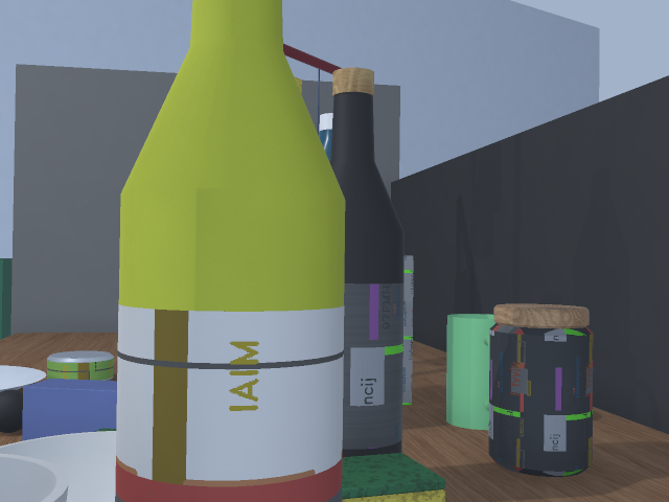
I'd like the distance from the camera to the jar at (540, 389). Use millimetres.
551mm
Could you estimate how far pixel (358, 470) is from the camera (millimetres)?
428mm
Where along the depth axis is the ball at (6, 411), counting from the camera (millimetres)?
638mm
Not the pixel distance, the real one: how far is the jar at (540, 389) from the can at (81, 365) (millimetres)?
599mm
distance from the ball at (6, 411) to pixel (535, 384) (millimetres)?
464mm
For the can at (81, 365) and pixel (535, 384), which is farther from the camera?
the can at (81, 365)
How far away from the viewer does pixel (377, 88) sit (millimetres)?
1681mm
